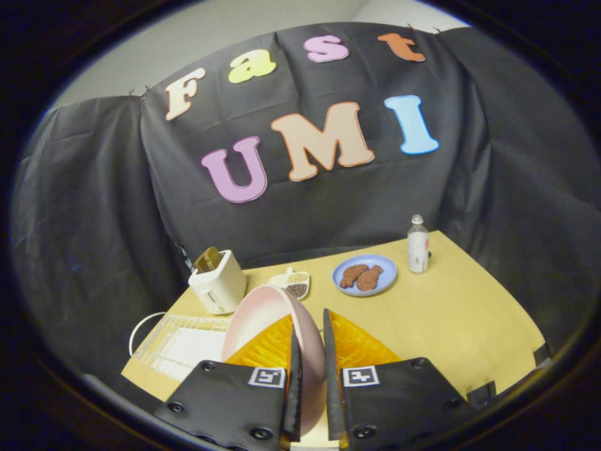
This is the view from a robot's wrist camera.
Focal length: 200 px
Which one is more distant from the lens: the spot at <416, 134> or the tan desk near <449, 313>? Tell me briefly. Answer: The spot at <416, 134> is more distant.
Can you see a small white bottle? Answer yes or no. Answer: Yes
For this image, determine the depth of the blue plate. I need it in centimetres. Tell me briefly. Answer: Roughly 57.8 cm.
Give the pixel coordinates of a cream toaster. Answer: <218, 282>
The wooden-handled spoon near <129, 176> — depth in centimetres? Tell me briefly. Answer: I'd need a view that shows the wooden-handled spoon, and this one doesn't.
